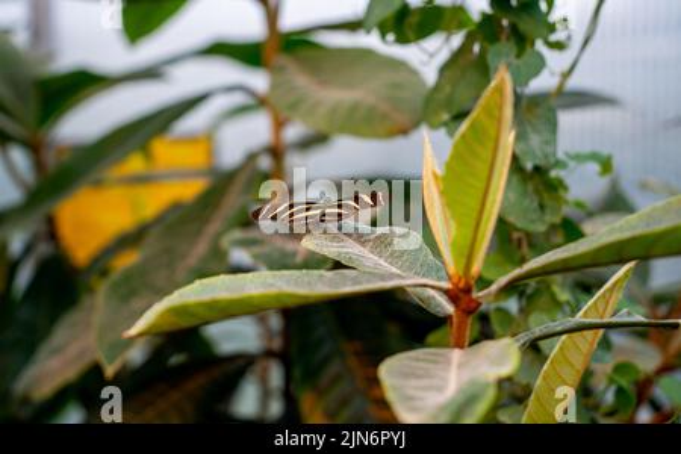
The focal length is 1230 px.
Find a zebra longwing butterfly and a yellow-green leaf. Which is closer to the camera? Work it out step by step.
Zebra longwing butterfly: pixel (317, 209), depth ≈ 66.9 cm
Yellow-green leaf: pixel (262, 294), depth ≈ 57.2 cm
Compare the depths: 57.2 < 66.9
Closer: yellow-green leaf
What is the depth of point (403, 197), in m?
0.810
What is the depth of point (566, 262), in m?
0.607
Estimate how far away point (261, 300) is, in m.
0.576
